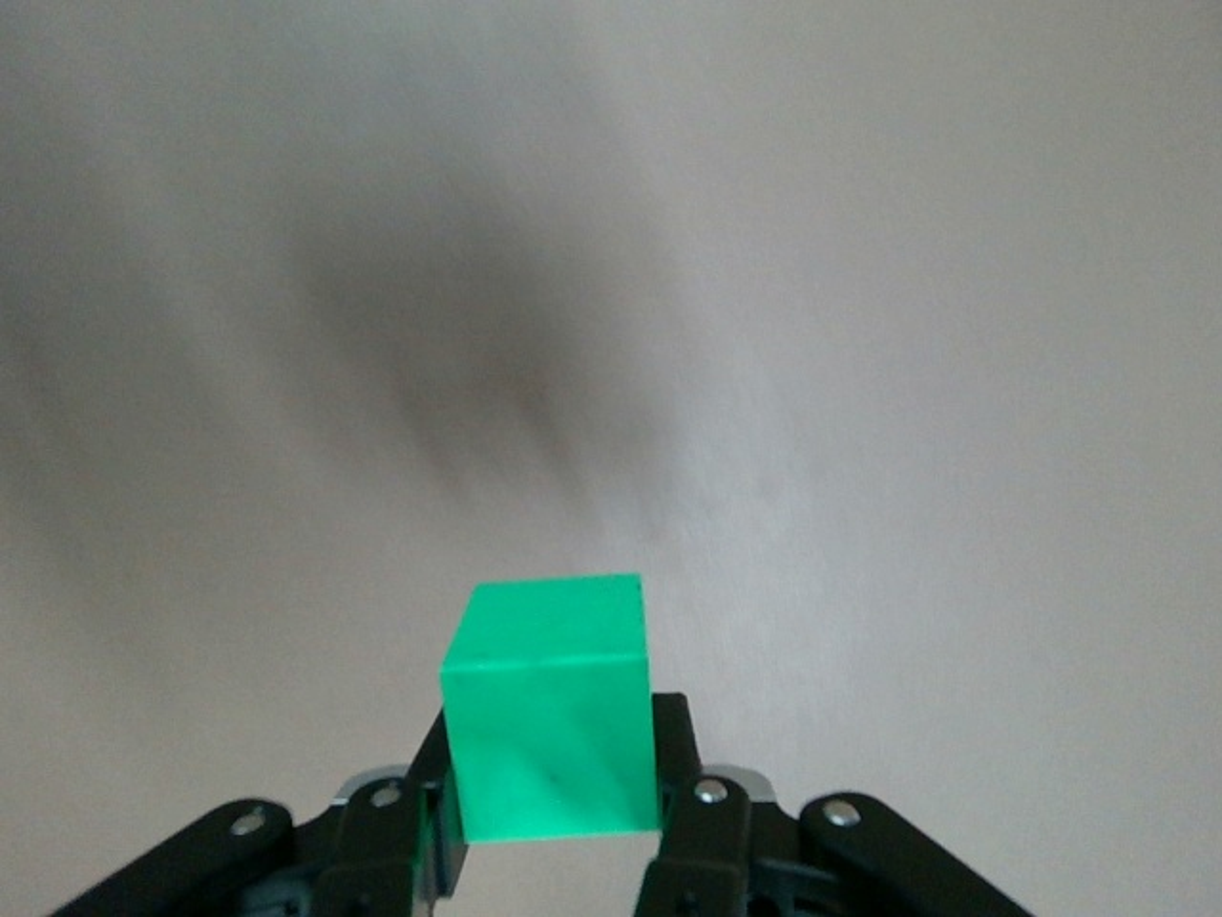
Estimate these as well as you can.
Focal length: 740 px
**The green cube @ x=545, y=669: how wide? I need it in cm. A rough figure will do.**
About 3cm, judging by the image.

